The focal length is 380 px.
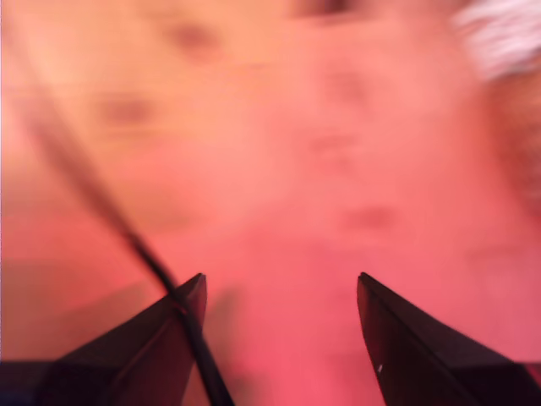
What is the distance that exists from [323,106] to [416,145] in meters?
0.105

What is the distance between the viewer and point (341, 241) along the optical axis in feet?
0.882

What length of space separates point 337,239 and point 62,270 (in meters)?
0.168

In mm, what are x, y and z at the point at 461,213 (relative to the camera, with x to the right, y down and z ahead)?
(169, 8, 352)

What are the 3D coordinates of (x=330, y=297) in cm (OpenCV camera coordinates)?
(3.5, 5.9, 24.6)

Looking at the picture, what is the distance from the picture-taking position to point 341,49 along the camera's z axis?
0.361 meters

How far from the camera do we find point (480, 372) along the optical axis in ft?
0.224

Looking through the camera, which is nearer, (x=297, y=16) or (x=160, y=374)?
(x=160, y=374)

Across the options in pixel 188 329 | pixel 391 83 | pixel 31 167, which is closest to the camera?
pixel 188 329

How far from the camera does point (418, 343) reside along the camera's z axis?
87mm

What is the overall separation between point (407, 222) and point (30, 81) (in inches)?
10.76

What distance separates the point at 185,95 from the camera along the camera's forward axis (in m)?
0.254

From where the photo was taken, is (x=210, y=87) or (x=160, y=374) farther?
(x=210, y=87)

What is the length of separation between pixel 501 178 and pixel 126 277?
1.287 ft

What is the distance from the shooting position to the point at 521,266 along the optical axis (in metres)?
0.367

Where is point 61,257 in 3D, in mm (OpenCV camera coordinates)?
(-101, 25, 181)

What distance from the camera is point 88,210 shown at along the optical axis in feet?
0.642

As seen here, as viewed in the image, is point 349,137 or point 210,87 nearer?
point 210,87

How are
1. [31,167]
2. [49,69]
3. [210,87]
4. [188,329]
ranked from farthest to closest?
1. [210,87]
2. [49,69]
3. [31,167]
4. [188,329]

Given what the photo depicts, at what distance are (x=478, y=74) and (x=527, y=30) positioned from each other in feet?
0.240

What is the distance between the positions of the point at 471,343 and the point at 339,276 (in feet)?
0.560

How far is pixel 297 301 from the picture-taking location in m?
0.233

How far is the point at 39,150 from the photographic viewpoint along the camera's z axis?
196mm
